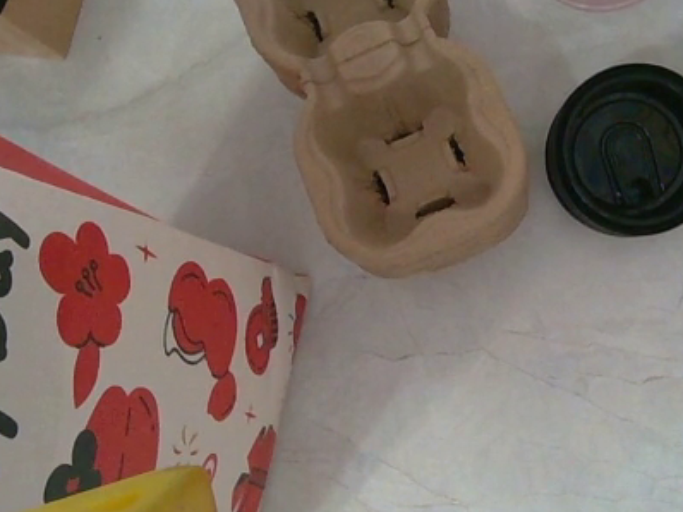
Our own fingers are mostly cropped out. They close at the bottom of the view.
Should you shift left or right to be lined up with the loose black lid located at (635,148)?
right
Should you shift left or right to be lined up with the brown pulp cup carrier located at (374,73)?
left
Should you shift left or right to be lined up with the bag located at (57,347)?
left
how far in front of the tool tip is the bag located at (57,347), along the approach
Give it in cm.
9.1
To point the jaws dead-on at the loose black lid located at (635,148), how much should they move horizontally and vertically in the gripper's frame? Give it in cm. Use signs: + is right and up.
10.2, -4.3
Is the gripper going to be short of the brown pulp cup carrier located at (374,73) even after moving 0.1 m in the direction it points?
yes
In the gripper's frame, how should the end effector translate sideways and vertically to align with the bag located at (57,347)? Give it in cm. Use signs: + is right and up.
-11.3, -3.8
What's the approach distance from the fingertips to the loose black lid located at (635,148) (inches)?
11.3
